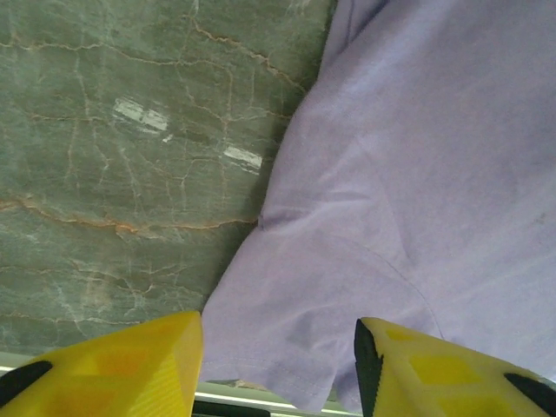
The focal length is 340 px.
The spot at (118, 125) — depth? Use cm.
11.7

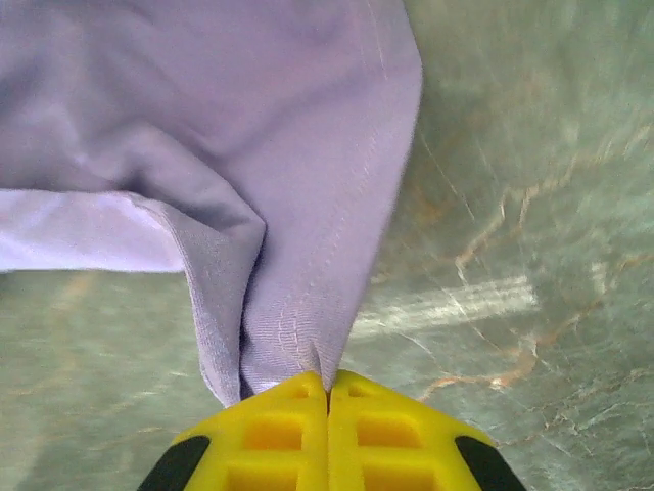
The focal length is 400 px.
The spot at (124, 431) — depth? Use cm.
28.6

